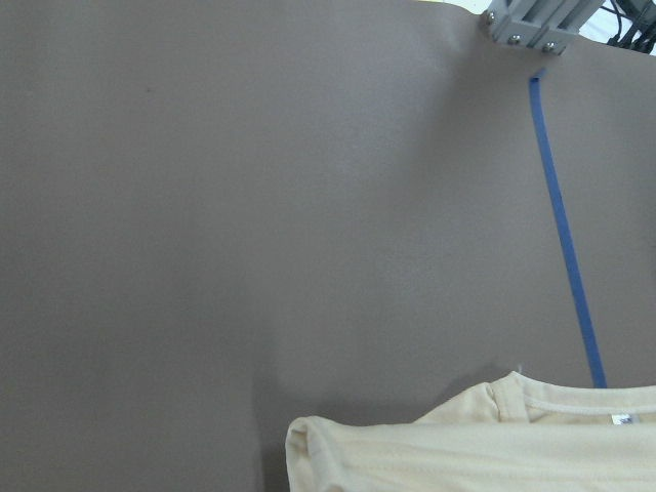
Estimate the extra distance from the camera to the surface at (457, 295) compared with the surface at (249, 372). In cm, please. Number only.
4.8

For the log: distance between the surface at (535, 290) and the surface at (249, 372)? In cm, please. Number only.
18.8

Estimate, in the real 3D scene, the distance from the surface at (392, 289) to the surface at (505, 250). In cm, please. Number only.
8.8

What's the depth of the surface at (50, 37) in this frame? In cm, please. Number only.
28.1

The surface at (505, 250) is how far from the camera? In cm, please. Number only.
31.2

Distance of the surface at (151, 119) from the lens? In cm, please. Number only.
28.0

From the camera, how far is the surface at (535, 290)? In cm, please. Number only.
30.7

